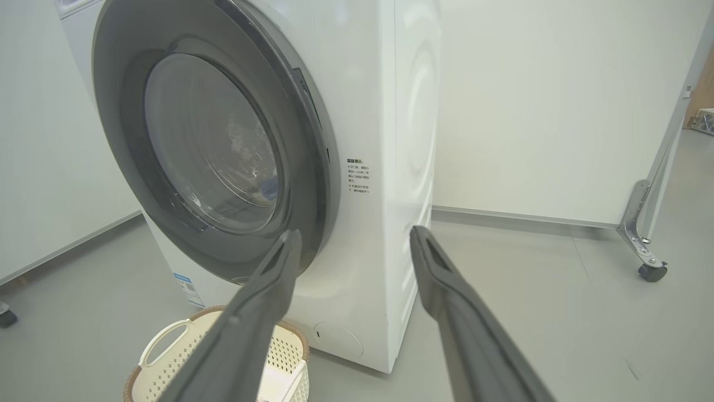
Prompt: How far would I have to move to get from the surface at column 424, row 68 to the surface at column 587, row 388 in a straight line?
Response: 67.6 centimetres

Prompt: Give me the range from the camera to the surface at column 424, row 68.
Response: 44.9 centimetres

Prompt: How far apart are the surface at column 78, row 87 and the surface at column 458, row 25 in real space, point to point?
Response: 138.1 centimetres

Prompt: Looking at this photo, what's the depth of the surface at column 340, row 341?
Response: 55.5 centimetres

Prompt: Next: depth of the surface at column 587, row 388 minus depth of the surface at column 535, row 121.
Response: -30.7 centimetres

